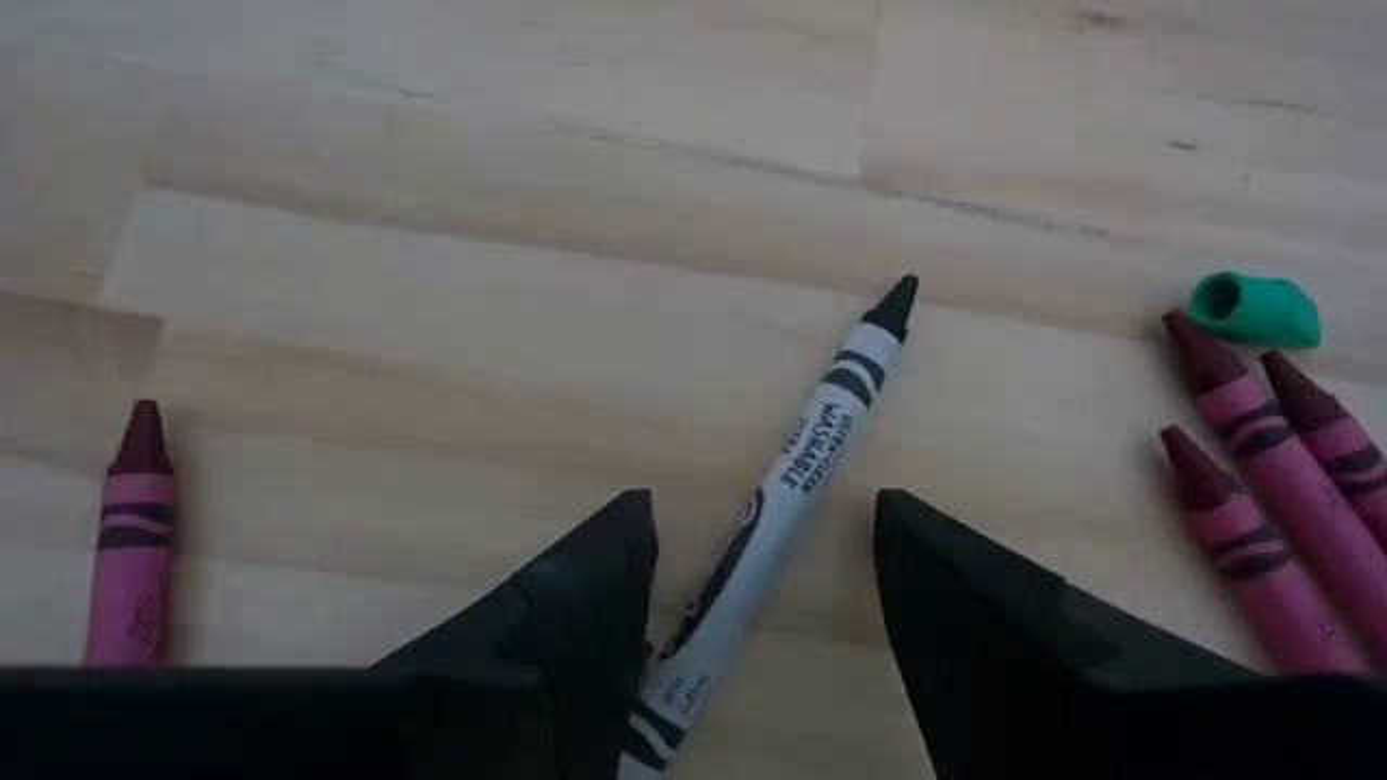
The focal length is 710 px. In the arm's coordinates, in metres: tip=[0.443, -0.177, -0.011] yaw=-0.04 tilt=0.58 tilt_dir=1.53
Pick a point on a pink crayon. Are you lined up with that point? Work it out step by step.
Pink crayon: at (126, 625)
Spot straight below the gripper: (769, 512)
Error right in the image ≈ -0.086 m
Error up in the image ≈ -0.015 m
Image right, in the arm's axes = (cos(yaw), sin(yaw)) = (cos(-0.04), sin(-0.04)) = (0.999, -0.040)
Image up, in the arm's axes = (-sin(yaw), cos(yaw)) = (0.040, 0.999)
Move = error right × image right + error up × image up = -0.086 × (0.999, -0.040) + (-0.015) × (0.040, 0.999) = (-0.087, -0.012) m
Target = tip + move = (0.443, -0.177) + (-0.087, -0.012) = (0.356, -0.189) m
Length of the move = √((-0.087)² + (-0.012)²) = 0.088 m
Lined up (within 0.02 m)? 0.088 ≥ 0.02, so no
